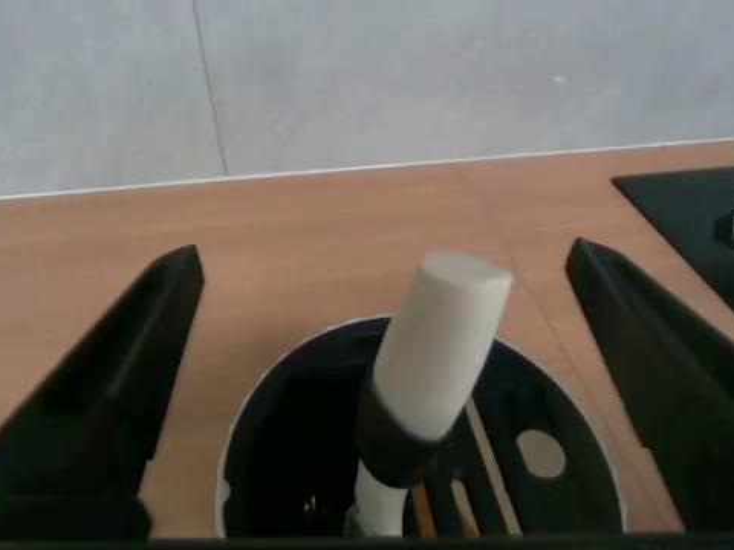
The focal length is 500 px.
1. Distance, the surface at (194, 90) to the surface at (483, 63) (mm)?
about 320 mm
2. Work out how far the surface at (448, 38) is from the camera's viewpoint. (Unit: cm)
about 53.3 cm
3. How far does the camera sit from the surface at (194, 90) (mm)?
about 519 mm
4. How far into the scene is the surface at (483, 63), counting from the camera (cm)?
about 55.9 cm
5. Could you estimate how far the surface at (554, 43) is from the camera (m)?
about 0.558 m
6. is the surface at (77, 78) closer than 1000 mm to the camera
yep
